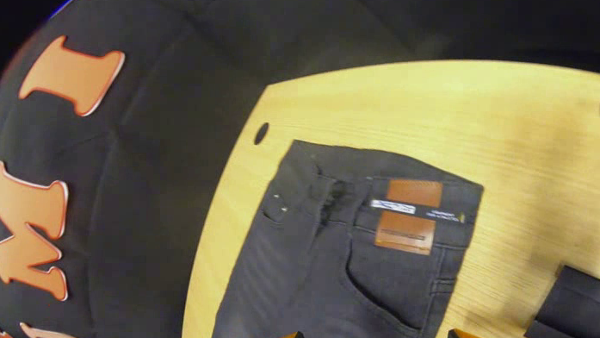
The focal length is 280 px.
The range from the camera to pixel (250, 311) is 362 millimetres.
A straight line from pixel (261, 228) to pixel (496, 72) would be 382 millimetres long.
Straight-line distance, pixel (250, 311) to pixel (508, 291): 356 millimetres.
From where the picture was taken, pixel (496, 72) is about 208 millimetres away.
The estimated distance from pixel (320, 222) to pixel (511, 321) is 224 millimetres.
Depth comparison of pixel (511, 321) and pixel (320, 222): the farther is pixel (320, 222).
